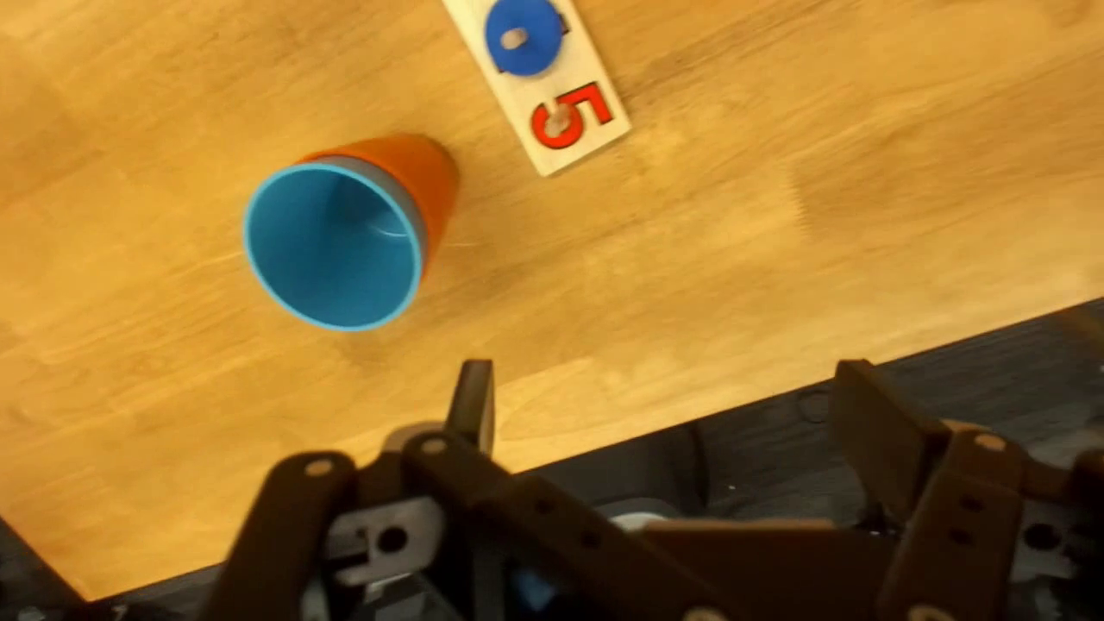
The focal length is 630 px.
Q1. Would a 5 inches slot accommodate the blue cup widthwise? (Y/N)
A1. Y

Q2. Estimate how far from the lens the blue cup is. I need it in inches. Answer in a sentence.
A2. The camera is 13.0 inches from the blue cup.

